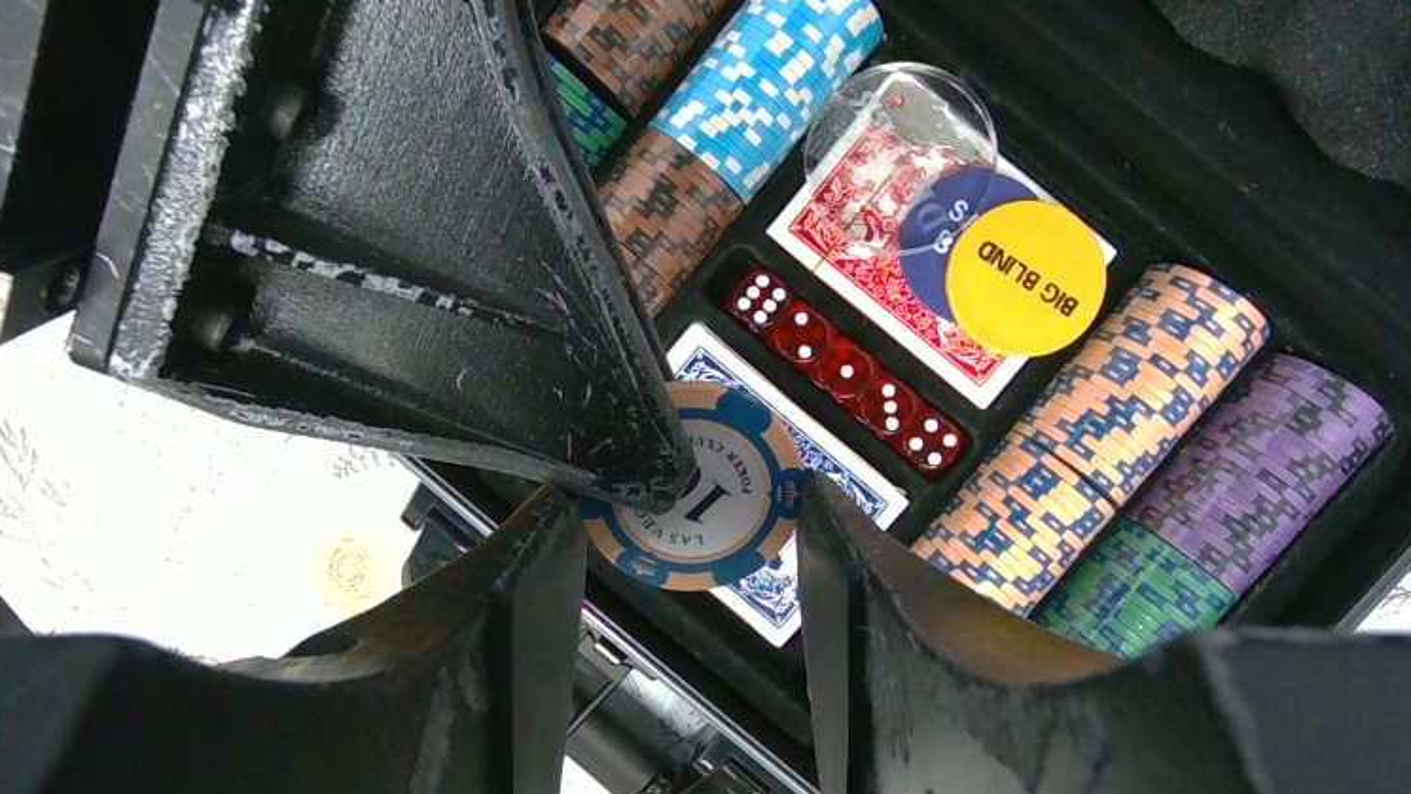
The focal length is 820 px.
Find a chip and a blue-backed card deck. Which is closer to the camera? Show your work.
Chip: pixel (696, 548), depth ≈ 14.2 cm
Blue-backed card deck: pixel (762, 597), depth ≈ 26.7 cm
Compare the depths: 14.2 < 26.7
Closer to the camera: chip
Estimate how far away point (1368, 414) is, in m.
0.23
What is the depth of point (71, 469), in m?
0.31
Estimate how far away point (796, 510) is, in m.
0.12
